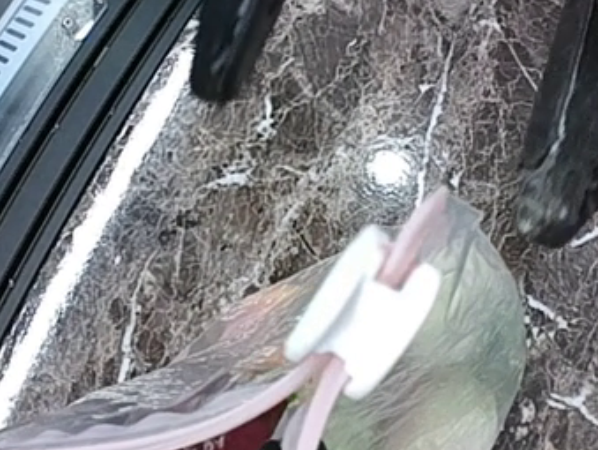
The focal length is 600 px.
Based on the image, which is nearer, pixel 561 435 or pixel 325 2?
pixel 561 435

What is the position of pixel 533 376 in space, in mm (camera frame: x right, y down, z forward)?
(160, 107, 387)

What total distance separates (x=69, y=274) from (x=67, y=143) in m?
0.087

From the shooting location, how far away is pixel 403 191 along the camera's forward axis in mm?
403

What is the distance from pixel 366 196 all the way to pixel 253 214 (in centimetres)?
7.6

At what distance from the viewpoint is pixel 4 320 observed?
350mm

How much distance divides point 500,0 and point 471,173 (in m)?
0.155

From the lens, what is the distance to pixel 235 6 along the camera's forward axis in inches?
2.49

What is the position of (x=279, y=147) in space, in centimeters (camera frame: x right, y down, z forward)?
(-1.3, -5.1, 39.7)

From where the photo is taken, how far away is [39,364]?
1.141 feet

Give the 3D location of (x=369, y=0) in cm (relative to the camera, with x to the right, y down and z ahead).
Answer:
(5.4, -16.8, 43.2)

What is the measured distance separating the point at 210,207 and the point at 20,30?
0.629 ft

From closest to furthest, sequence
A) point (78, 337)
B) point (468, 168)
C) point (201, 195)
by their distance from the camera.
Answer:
point (78, 337), point (201, 195), point (468, 168)

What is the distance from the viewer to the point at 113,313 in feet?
1.184

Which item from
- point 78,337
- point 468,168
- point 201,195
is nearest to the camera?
point 78,337

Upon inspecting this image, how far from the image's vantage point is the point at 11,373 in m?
0.344

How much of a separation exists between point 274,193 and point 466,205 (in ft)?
0.431

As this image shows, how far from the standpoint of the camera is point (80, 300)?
0.360 meters

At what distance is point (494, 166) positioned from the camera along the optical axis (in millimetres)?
416

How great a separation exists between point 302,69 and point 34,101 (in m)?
0.188

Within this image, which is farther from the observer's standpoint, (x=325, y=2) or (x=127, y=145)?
(x=325, y=2)

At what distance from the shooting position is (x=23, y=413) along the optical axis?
34.0cm
